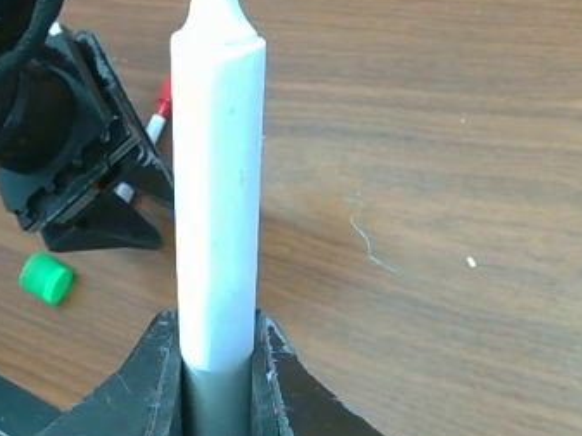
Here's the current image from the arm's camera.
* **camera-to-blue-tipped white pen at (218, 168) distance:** 9.4 cm
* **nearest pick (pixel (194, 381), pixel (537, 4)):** Pixel (194, 381)
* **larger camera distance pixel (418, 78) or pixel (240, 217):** Pixel (418, 78)
